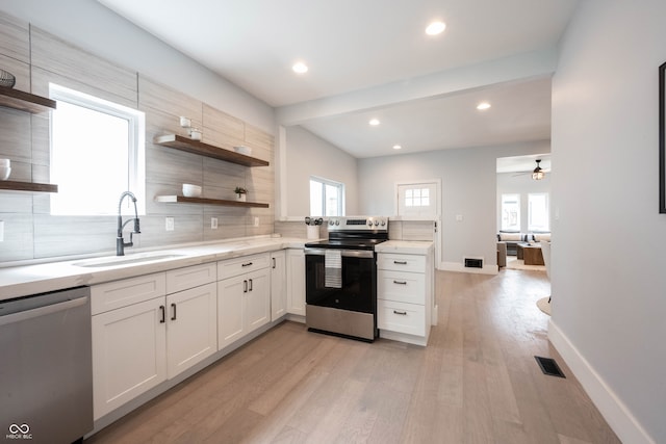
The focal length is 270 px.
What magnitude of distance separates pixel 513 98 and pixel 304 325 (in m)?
3.76

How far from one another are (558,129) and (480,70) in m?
0.90

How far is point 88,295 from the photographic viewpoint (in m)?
1.32

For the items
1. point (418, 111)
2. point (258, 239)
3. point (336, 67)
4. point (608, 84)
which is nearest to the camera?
point (608, 84)

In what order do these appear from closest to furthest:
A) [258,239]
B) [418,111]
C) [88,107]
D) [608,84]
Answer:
[608,84] → [88,107] → [258,239] → [418,111]

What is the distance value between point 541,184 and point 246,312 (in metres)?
10.4

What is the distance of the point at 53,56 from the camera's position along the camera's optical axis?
165 centimetres

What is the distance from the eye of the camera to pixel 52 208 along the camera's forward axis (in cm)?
169

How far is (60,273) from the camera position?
50.7 inches

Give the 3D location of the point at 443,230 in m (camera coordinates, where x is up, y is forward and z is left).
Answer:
(-0.18, 6.01, -2.45)

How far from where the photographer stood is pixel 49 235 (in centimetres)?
162

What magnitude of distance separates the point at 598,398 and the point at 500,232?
26.4 ft

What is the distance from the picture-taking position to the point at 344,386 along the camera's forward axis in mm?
1864

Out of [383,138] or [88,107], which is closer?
[88,107]

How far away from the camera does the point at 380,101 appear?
10.1ft

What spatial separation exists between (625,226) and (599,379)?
3.13 feet

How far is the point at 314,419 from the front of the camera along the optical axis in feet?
5.09

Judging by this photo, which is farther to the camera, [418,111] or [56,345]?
[418,111]

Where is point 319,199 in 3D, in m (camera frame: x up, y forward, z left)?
(0.46, 5.43, 0.26)

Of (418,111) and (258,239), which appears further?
(418,111)

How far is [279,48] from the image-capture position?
95.3 inches

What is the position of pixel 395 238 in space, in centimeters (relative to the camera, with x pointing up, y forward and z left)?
(-18, 293, -68)

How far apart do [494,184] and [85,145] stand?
626 cm
